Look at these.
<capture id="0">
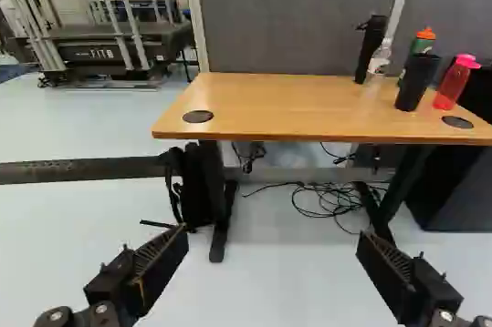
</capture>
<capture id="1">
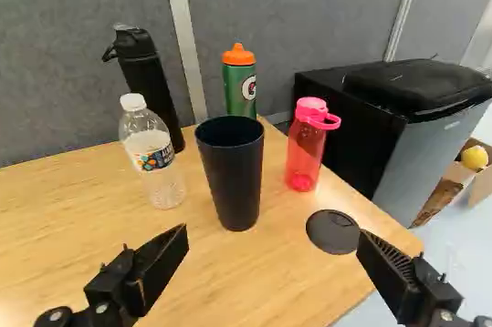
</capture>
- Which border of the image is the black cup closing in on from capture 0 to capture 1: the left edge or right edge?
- Left edge.
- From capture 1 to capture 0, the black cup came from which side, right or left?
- Left.
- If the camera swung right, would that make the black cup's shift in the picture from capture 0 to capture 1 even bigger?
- Yes.
